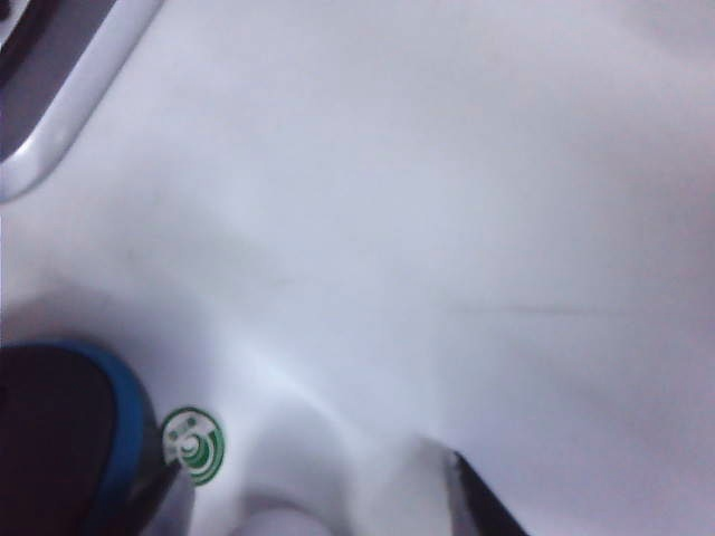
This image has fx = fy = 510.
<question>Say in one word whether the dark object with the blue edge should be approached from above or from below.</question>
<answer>Above</answer>
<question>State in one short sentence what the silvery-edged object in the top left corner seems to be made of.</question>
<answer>It seems to be made of metal or shiny plastic.</answer>
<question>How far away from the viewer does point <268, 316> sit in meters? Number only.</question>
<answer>0.115</answer>
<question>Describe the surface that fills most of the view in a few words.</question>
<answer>A plain, whitish surface</answer>
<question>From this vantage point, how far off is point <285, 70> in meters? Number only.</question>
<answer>0.117</answer>
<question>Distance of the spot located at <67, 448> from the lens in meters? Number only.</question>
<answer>0.097</answer>
